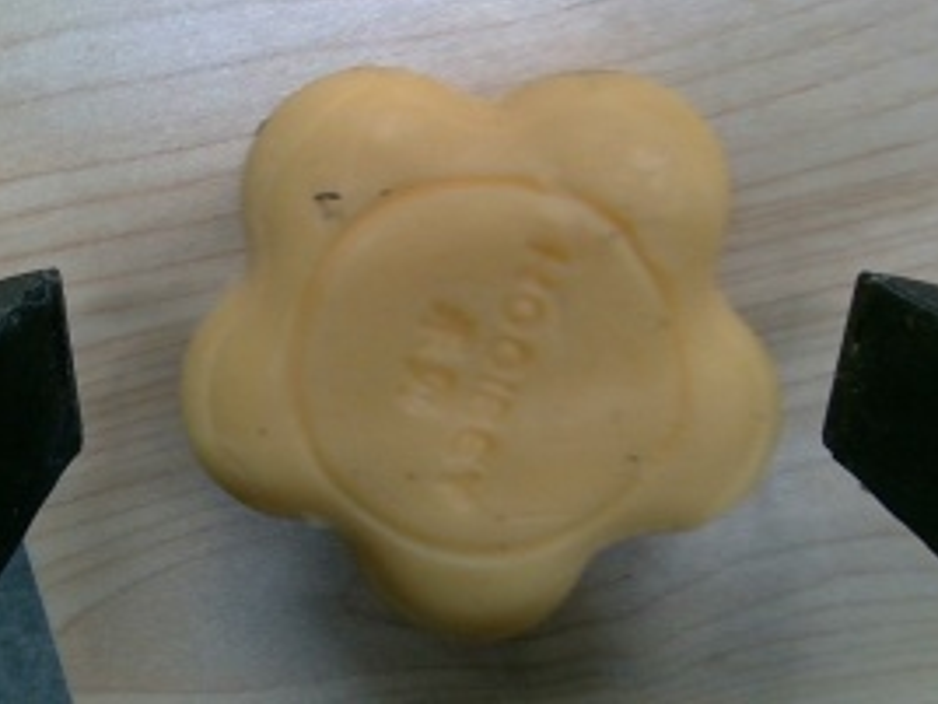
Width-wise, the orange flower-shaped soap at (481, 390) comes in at 6 cm.
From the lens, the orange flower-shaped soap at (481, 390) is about 7 cm away.
